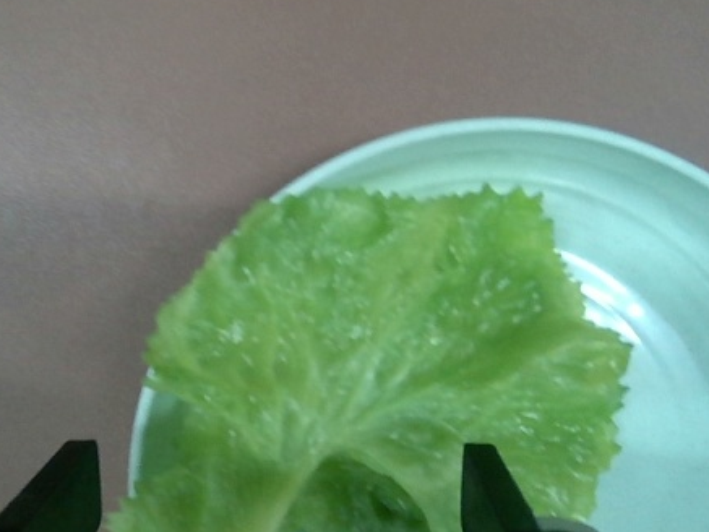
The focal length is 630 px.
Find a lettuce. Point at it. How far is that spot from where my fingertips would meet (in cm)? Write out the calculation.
Where the fingertips would meet: pixel (280, 479), depth ≈ 16.4 cm
Lettuce: pixel (359, 333), depth ≈ 16.2 cm
Forward = object depth - fingertip depth = 16.2 - 16.4 = -0.2 cm
Right of the fingertips ≈ 2.0 cm
Down from the fingertips ≈ -3.9 cm
Distance = √(forward² + right² + down²) = √((-0.2)² + 2.0² + (-3.9)²) = 4.4 cm
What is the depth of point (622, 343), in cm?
16.5
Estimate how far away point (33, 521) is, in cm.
11.7
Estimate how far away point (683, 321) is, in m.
0.180
